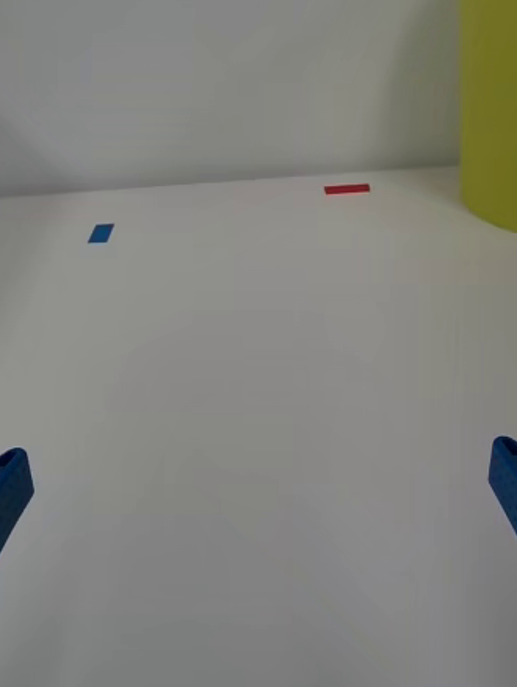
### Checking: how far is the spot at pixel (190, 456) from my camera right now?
13.9 inches

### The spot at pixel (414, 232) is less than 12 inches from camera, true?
no

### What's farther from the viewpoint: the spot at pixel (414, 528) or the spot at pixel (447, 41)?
the spot at pixel (447, 41)

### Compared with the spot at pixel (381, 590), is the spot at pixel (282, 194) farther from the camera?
yes

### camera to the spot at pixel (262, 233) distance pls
22.1 inches

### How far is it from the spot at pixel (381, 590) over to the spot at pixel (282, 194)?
16.9 inches

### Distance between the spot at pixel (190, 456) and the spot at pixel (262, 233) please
10.5 inches

